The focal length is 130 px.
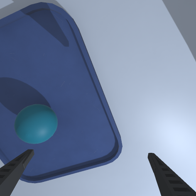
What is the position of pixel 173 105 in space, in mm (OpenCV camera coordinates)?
(122, 12, 214)

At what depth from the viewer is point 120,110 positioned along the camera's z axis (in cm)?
22.1

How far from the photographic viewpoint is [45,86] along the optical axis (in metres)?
0.210

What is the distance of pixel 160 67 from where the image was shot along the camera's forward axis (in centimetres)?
19.4

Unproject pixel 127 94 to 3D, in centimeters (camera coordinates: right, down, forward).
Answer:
(4.7, -0.6, 21.1)

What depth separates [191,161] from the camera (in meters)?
0.251

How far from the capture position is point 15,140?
0.248m

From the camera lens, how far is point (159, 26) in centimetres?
17.6

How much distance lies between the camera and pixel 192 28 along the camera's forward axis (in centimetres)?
17.5

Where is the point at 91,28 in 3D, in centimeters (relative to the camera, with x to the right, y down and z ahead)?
(-0.9, -9.4, 18.1)

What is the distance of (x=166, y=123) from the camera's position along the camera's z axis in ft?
0.741

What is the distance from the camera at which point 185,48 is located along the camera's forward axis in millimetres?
183

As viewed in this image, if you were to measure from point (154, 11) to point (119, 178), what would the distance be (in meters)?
0.295
